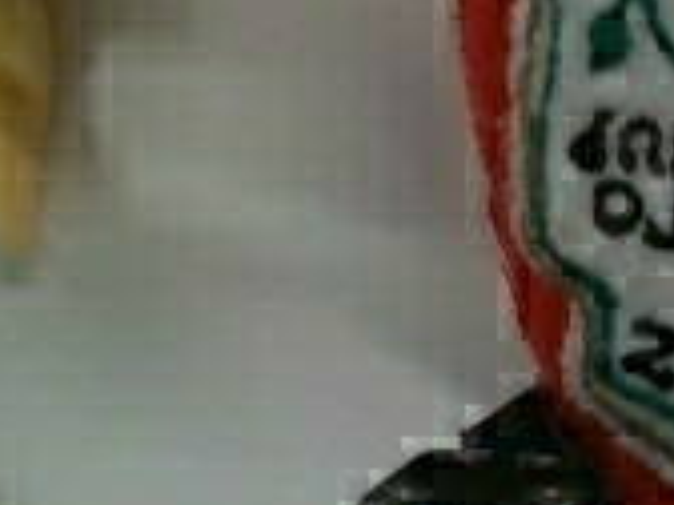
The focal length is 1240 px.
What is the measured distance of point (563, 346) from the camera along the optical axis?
0.404 feet

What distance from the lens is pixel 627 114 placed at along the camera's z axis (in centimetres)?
11.4

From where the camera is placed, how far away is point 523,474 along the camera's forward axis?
0.12 m

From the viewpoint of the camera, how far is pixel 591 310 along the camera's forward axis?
120mm

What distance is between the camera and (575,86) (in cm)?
11.5

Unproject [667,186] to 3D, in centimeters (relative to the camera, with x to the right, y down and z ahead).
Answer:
(3.1, -0.6, 11.4)

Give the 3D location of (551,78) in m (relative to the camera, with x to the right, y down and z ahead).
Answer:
(0.020, -0.017, 0.115)

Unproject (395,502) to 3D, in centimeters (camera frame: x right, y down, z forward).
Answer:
(0.6, 2.4, 12.1)

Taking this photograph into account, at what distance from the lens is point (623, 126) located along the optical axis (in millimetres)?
114

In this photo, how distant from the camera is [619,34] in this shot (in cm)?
11.2

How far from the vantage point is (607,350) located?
12.1 centimetres

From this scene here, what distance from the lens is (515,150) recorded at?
119 mm
